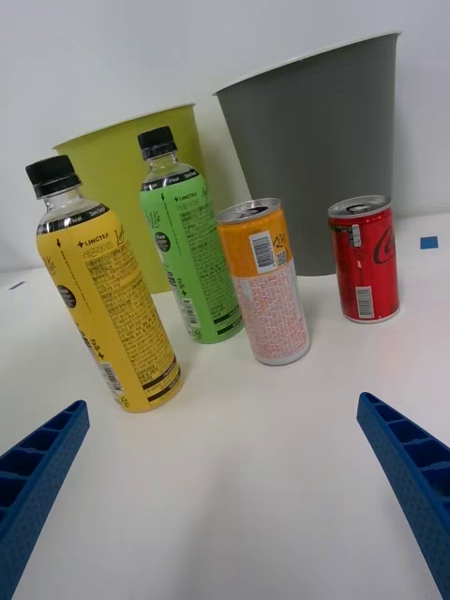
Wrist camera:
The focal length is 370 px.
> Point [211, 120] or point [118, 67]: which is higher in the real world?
point [118, 67]
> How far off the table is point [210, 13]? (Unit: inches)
12.8 in
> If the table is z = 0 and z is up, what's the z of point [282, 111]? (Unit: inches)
7.4 in
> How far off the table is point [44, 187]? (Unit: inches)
7.5 in
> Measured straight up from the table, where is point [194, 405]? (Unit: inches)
0.0 in
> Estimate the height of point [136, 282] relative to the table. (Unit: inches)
4.3 in
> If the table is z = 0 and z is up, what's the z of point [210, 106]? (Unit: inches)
8.6 in
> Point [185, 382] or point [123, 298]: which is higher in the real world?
point [123, 298]
